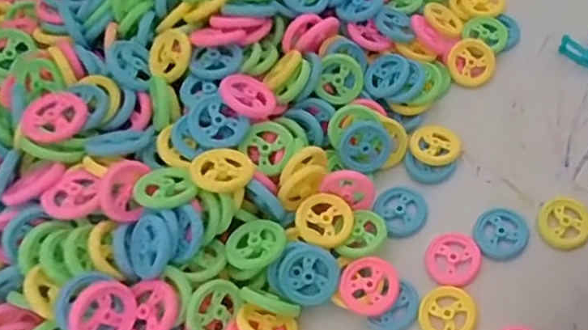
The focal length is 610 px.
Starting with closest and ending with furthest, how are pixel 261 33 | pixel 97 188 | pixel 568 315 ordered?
pixel 568 315 < pixel 97 188 < pixel 261 33

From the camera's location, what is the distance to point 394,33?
36.8 cm

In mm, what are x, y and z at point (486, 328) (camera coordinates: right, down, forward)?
(97, 84, 297)

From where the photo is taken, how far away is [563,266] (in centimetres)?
30.3

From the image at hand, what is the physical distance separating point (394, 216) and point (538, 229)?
3.18 inches

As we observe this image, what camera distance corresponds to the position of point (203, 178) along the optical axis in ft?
1.036

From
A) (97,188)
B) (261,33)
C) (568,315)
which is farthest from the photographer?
(261,33)

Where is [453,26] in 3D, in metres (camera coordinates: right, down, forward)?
(0.106, -0.093, 0.391)

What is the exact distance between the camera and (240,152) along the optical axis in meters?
0.337

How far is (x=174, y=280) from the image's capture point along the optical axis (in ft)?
1.015

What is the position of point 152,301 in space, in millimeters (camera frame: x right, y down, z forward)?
(-62, 64, 308)

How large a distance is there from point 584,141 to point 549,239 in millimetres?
68

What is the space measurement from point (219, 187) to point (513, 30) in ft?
0.702

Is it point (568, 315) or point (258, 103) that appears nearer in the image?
point (568, 315)

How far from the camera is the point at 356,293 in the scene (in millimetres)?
310

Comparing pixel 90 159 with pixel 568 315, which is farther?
pixel 90 159

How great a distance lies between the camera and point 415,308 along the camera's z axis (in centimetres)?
30.8

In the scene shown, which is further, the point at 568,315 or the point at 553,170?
the point at 553,170

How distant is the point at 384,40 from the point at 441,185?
9.7cm

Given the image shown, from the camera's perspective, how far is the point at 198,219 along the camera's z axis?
32.1 cm

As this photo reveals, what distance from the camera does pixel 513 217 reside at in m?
0.321

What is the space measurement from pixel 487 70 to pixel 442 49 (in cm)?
3.2

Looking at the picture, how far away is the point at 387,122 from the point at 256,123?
72 millimetres
